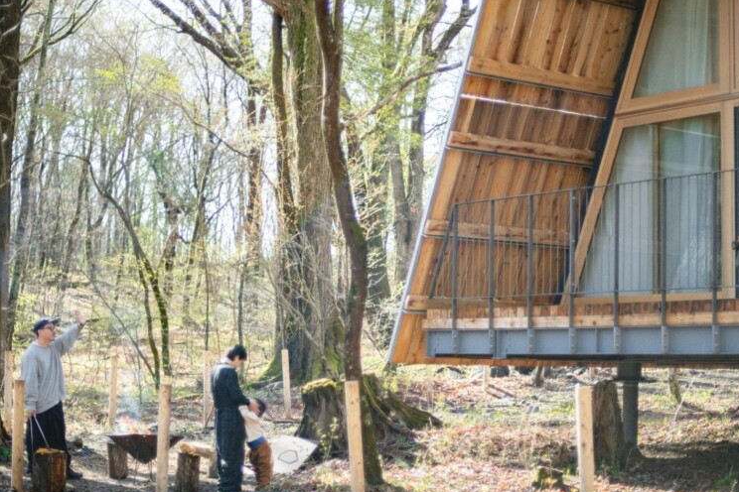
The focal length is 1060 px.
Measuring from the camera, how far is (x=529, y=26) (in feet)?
42.9

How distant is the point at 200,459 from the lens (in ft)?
46.7

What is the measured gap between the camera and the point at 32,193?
128ft

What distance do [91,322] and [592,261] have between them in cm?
1747

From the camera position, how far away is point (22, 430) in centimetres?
1188

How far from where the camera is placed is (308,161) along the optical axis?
19.3 metres

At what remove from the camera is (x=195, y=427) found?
62.5ft

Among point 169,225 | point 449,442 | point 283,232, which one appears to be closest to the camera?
point 449,442

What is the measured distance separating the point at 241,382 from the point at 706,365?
12.1 m

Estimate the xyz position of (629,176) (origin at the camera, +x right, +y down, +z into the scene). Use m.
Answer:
(3.34, -0.90, 13.57)

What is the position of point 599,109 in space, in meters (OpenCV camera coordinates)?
(3.03, -1.80, 13.90)

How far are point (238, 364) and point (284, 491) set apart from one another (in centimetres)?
167

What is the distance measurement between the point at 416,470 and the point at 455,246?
2.91 metres

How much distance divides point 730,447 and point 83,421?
1257 cm

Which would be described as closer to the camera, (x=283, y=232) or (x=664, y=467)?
(x=664, y=467)

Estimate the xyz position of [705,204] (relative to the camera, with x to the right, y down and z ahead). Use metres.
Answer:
(4.03, -0.49, 12.65)

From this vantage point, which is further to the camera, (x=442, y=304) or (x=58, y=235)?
(x=58, y=235)

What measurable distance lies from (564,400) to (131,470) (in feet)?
25.3

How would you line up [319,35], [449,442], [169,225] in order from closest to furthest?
[319,35], [449,442], [169,225]

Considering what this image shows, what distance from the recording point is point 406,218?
28858 mm

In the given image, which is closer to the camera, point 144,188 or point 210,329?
point 210,329

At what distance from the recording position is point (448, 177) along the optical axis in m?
13.0

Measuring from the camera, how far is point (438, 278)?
13160mm
